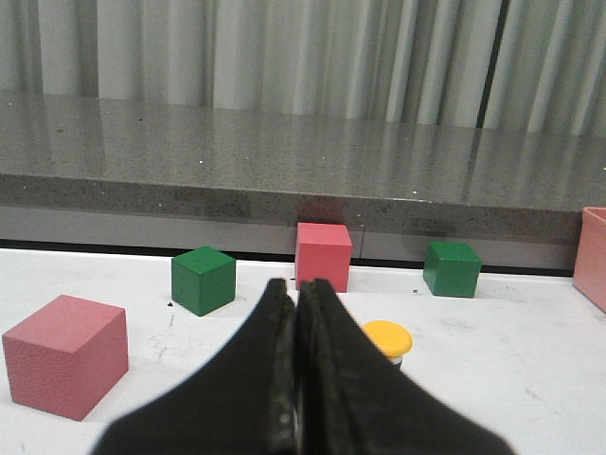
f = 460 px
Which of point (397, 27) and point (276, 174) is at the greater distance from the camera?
Point (397, 27)
